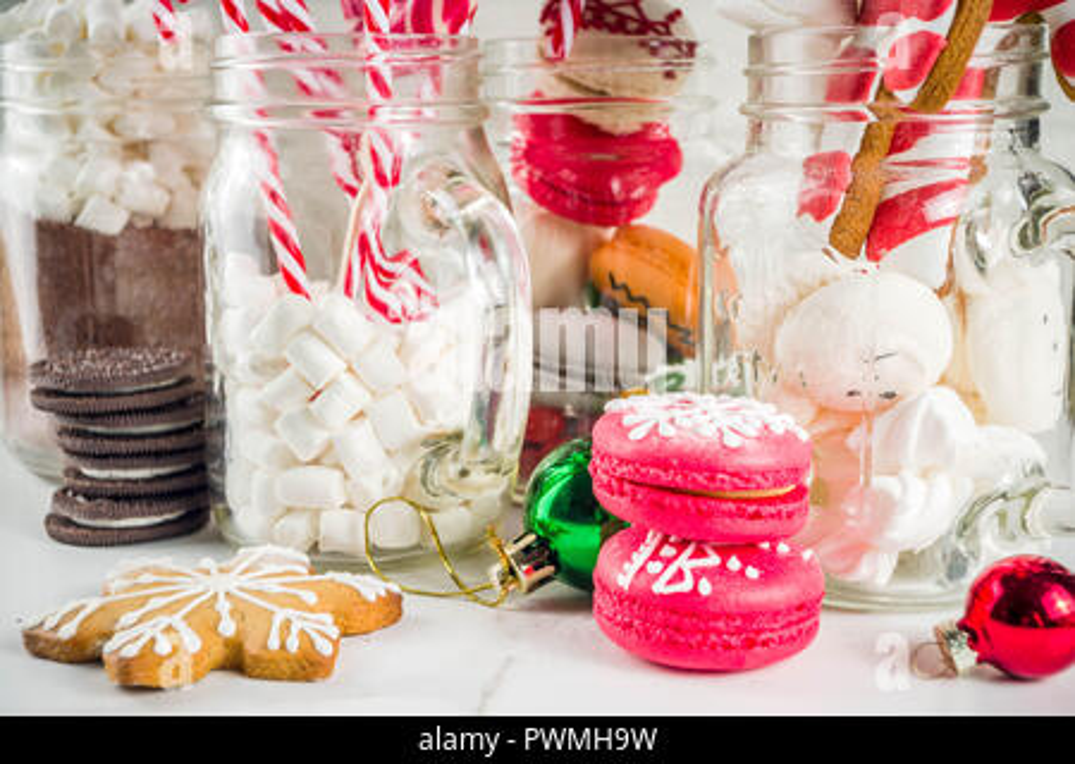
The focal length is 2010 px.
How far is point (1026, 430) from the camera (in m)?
0.495
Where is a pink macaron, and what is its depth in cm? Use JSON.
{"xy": [705, 600], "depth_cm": 44.6}
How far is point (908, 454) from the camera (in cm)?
47.9
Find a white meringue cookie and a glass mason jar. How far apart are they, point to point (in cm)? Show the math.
White meringue cookie: pixel (865, 342), depth ≈ 48.0 cm
Glass mason jar: pixel (345, 337), depth ≈ 50.6 cm
Difference across the image ≈ 12.7 cm
Depth difference = 50.6 − 48.0 = 2.6 cm
Straight-line distance = √(difference across the image² + depth difference²) = √(12.7² + 2.6²) = 13.0 cm
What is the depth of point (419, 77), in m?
0.515
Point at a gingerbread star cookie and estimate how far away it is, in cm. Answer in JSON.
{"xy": [216, 619], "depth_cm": 46.2}
